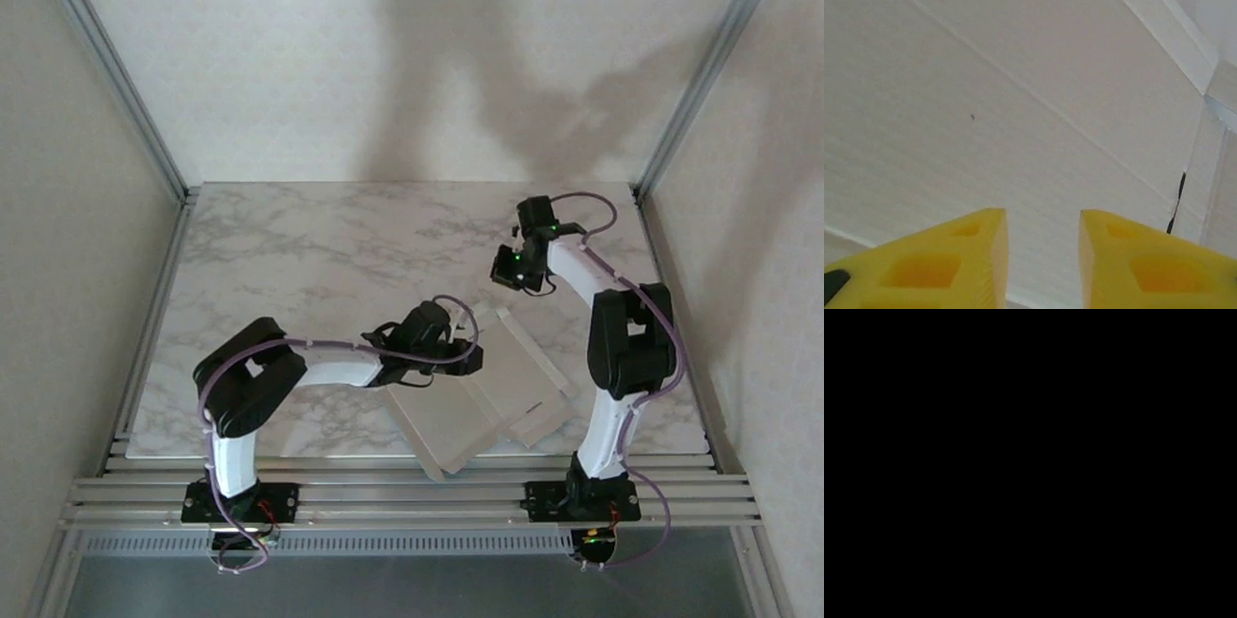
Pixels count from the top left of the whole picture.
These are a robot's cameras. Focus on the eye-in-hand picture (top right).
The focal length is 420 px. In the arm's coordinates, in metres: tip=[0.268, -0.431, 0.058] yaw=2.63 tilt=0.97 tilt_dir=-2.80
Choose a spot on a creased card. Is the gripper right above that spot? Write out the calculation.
Creased card: pixel (968, 61)
Going straight down, the gripper lands at: (945, 213)
Gap right in the picture ≈ 0.006 m
Gap up in the picture ≈ 0.049 m
Picture right, in the arm's axes = (cos(yaw), sin(yaw)) = (cos(2.63), sin(2.63)) = (-0.872, 0.490)
Picture up, in the arm's axes = (-sin(yaw), cos(yaw)) = (-0.490, -0.872)
Move = gap right * picture right + gap up * picture up = 0.006 * (-0.872, 0.490) + 0.049 * (-0.490, -0.872) = (-0.029, -0.040) m
New position = tip + move = (0.268, -0.431) + (-0.029, -0.040) = (0.239, -0.471) m
Distance to move = sqrt((-0.029)^2 + (-0.040)^2) = 0.049 m
Lined up (within 0.02 m)? 0.049 >= 0.02, so no
